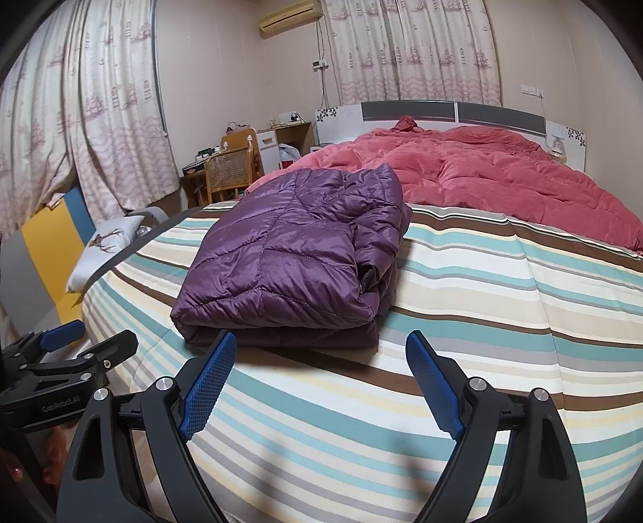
what is distance of the spot at pixel <260, 153> to the camera
(in centimeters)
Roughly 191.1 centimeters.
how far the spot at pixel <276, 287> from the spot at pixel <320, 133>
(in centimeters)
It's about 260.6 centimeters.
Is the spot at pixel <320, 133> nearer the camera than the spot at pixel <206, 452> is? Write 1 for yes and 0 for no.
0
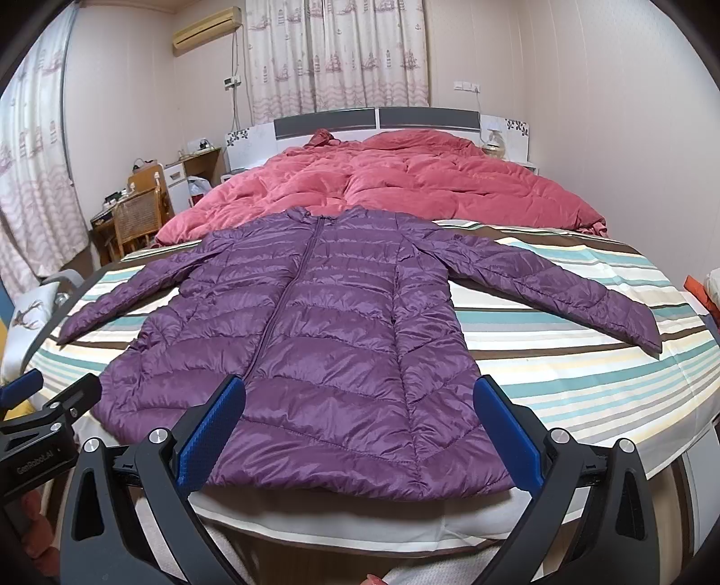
what is distance of the spot at pixel <249, 419> to the camera
(in centimeters)
Roughly 18.5 centimeters.
how far the spot at pixel <249, 419> from the spot at pixel <402, 81>
(in centimeters)
It's about 254.6 centimeters.
Is the spot at pixel <299, 79> nearer the camera than the spot at pixel <369, 297> is? Write 1 for yes and 0 for no.
0
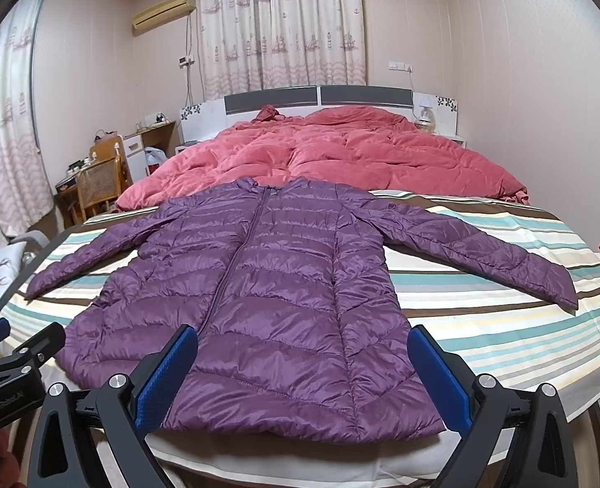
what is distance of the spot at pixel <409, 119> to the camera
(in centimeters)
Roughly 208.3 centimeters.
how far the spot at pixel <246, 47> from the spot at pixel <279, 138>
(in centimeters)
It's about 151.9 centimeters.
Is the spot at pixel <339, 58> nearer the camera than the spot at pixel <425, 292> is? Write 1 for yes and 0 for no.
0
